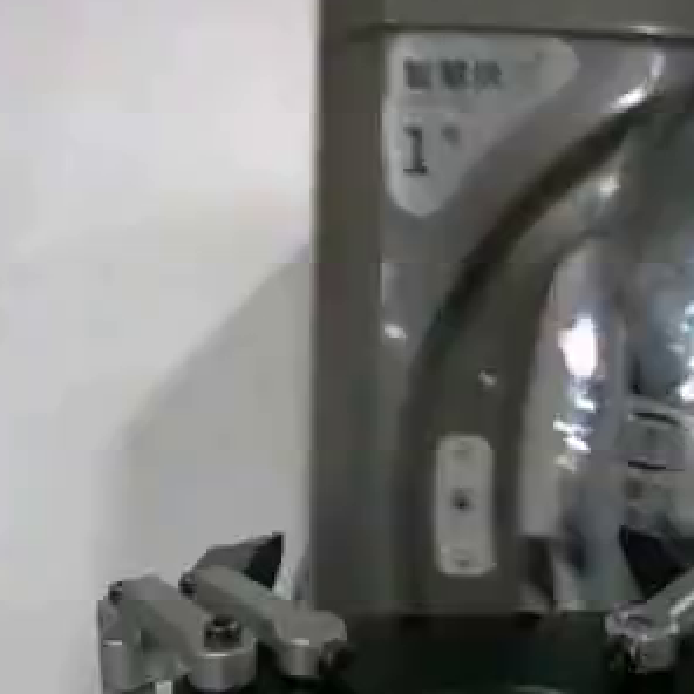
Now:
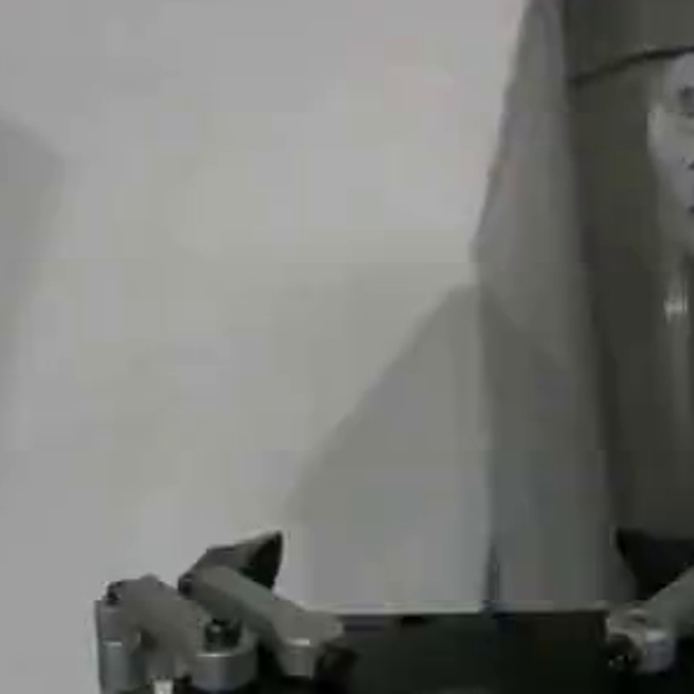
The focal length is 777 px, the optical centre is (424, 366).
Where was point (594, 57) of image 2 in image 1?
[343, 25]
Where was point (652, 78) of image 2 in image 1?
[387, 49]
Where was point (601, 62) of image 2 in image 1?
[348, 30]
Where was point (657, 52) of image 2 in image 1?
[396, 27]
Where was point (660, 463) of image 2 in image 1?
[351, 397]
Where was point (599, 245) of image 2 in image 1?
[327, 198]
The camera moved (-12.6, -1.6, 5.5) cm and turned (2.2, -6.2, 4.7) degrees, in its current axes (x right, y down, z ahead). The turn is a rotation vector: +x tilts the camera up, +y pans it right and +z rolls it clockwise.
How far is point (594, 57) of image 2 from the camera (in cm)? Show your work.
In image 1: (343, 25)
Lens distortion: small
Corrected for the turn = (343, 25) rotated by (-2.2, 6.2, -4.7) degrees = (402, 66)
Shift in x = 402 - 594 = -192 px
Pixels from centre = 402 - 424 = -22 px
Depth = (focal length * move right - pixels from centre * move ahead) / shift = (777 * (-12.6) - (-22) * 5.5) / (-192) = (-9790.2 - (-121)) / (-192) = -9669.2 / (-192) = 50.4 cm
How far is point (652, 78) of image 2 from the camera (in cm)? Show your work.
In image 1: (387, 49)
Lens distortion: small
Corrected for the turn = (387, 49) rotated by (-2.2, 6.2, -4.7) degrees = (447, 84)
Shift in x = 447 - 652 = -205 px
Pixels from centre = 447 - 424 = 23 px
Depth = (focal length * move right - pixels from centre * move ahead) / shift = (777 * (-12.6) - 23 * 5.5) / (-205) = (-9790.2 - 126.5) / (-205) = -9916.7 / (-205) = 48.4 cm
